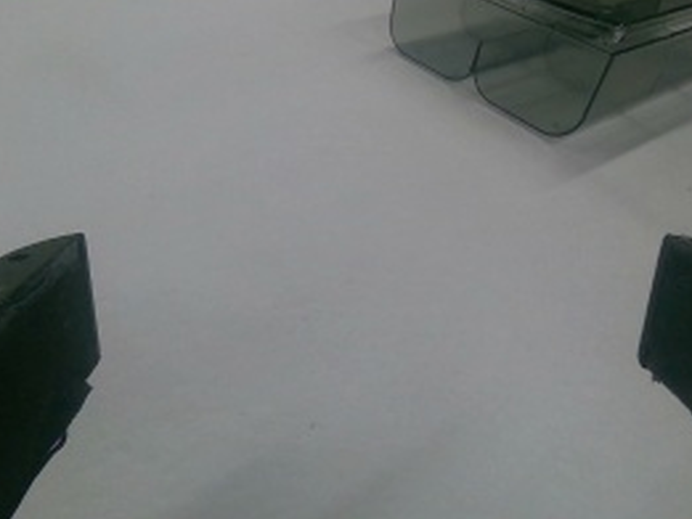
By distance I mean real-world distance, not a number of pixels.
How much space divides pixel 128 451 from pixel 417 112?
202 mm

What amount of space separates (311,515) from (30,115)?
0.649ft

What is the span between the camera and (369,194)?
22.0cm

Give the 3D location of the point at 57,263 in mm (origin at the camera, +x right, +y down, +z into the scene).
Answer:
(-39, 1, 75)

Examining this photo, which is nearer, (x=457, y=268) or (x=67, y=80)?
(x=457, y=268)

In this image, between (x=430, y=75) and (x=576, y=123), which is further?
(x=430, y=75)

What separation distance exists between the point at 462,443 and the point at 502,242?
0.086 m

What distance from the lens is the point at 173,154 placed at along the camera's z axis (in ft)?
0.728

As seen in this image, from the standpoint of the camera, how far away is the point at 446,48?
0.295m

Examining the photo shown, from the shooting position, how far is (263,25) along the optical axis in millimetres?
330

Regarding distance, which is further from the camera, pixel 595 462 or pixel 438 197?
pixel 438 197

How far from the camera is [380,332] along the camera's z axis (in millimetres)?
170

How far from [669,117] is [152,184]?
0.262m

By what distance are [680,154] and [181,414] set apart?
0.253 meters

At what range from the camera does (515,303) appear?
0.187 meters

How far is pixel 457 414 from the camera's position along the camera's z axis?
15.3 cm

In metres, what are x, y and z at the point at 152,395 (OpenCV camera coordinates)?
(-0.049, 0.034, 0.142)

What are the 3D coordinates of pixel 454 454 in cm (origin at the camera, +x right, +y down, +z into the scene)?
(2.6, 4.8, 14.4)

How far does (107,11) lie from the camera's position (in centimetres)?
31.6

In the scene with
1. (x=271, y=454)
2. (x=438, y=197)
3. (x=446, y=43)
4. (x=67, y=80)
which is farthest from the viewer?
(x=446, y=43)

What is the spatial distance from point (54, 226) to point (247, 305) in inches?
2.85

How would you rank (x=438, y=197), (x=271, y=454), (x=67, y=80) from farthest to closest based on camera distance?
(x=67, y=80), (x=438, y=197), (x=271, y=454)

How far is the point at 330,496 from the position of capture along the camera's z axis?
13.1 centimetres
